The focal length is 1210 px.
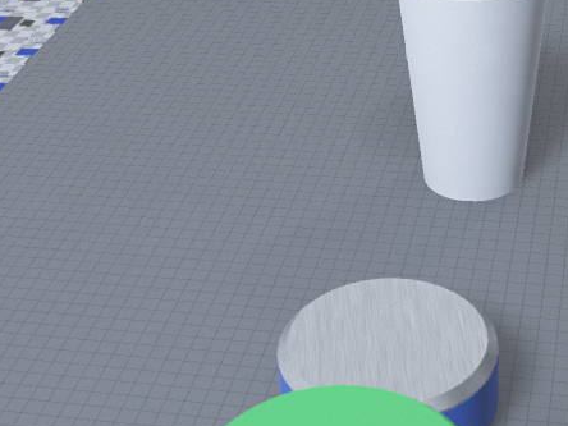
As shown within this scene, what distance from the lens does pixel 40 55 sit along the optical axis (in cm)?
78.9

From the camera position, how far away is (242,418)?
0.279 m

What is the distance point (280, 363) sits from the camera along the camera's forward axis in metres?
0.458

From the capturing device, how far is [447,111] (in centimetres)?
57.2

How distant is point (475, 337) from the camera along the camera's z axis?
1.497 ft

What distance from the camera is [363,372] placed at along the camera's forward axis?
44.5cm

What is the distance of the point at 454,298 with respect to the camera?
1.566 ft

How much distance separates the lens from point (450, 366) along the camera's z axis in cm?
44.3
